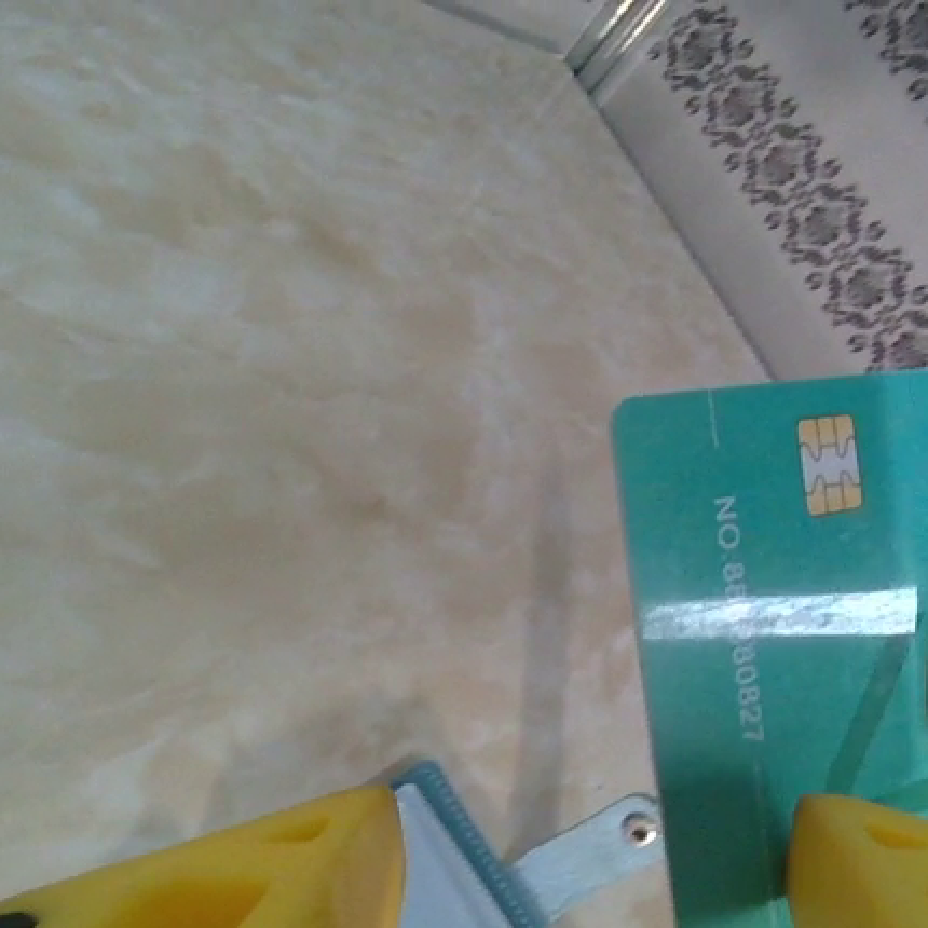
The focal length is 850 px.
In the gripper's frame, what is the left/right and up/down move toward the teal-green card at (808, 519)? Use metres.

0.024 to the right, 0.030 up

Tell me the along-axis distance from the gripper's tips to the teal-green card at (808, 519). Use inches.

0.7

